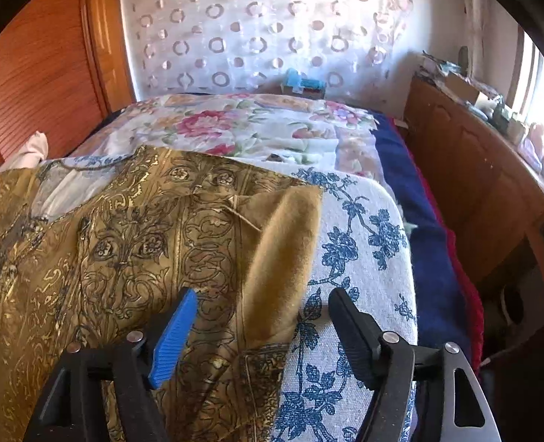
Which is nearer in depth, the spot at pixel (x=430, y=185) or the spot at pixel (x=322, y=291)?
spot at pixel (x=322, y=291)
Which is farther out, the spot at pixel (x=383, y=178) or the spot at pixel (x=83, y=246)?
spot at pixel (x=383, y=178)
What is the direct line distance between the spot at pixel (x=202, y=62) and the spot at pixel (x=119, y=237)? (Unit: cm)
195.6
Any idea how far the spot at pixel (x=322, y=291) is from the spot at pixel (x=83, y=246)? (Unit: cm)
17.5
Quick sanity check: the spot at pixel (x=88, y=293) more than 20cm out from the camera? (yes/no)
no
